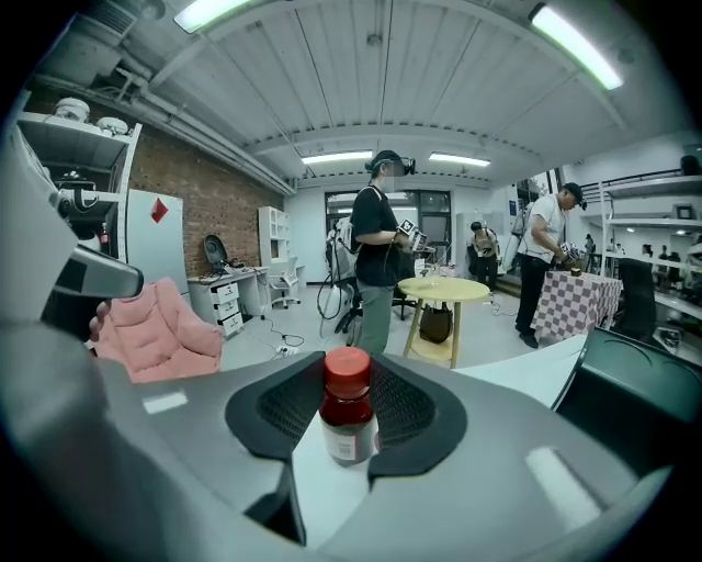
Is the round yellow table less than 230 centimetres out from the lens? Yes or no?
Answer:
yes
Depth of pixel 342,201 from the viewer in centimeters?
Answer:
approx. 453 centimetres
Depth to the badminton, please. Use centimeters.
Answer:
not in frame
